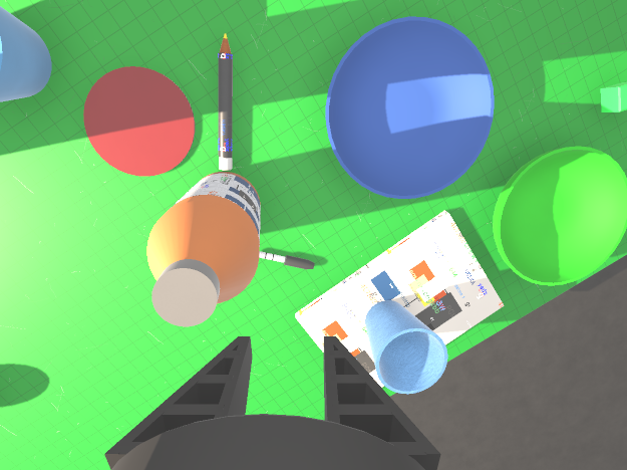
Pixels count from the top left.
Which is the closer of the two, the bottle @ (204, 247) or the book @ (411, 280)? The bottle.
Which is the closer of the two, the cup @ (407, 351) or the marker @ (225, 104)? The marker.
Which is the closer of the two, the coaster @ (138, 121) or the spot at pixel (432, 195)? The coaster @ (138, 121).
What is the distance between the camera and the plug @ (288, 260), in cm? About 41.2 centimeters.
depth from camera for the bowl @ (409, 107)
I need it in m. About 0.391 meters.
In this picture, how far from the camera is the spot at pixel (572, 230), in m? About 0.442 meters.
